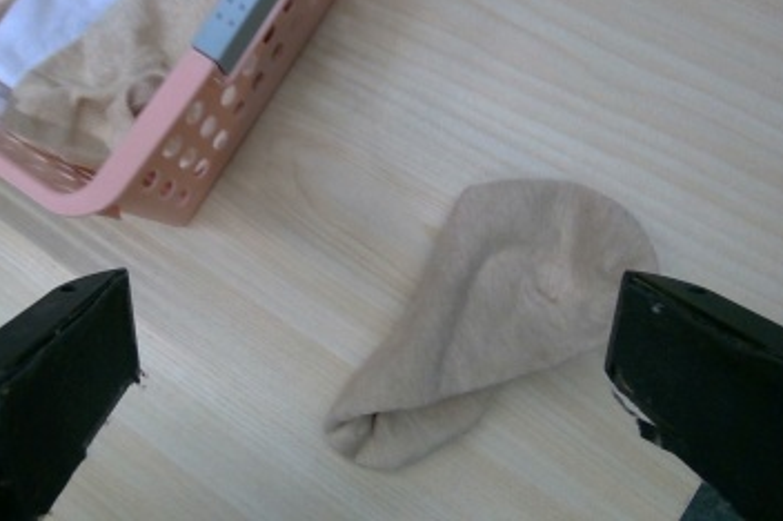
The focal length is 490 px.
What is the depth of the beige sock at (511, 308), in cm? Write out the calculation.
Physical size: about 13.4 cm
Edge pixels: (422, 456), (585, 188)
Apparent size = sqrt((585 - 422)^2 + (456 - 188)^2) = 314 px
Distance from the camera = focal length * physical size / apparent size = 490 * 13.4 / 314 = 20.9 cm
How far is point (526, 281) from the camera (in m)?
0.206
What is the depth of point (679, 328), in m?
0.071
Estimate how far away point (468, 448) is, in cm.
20.2
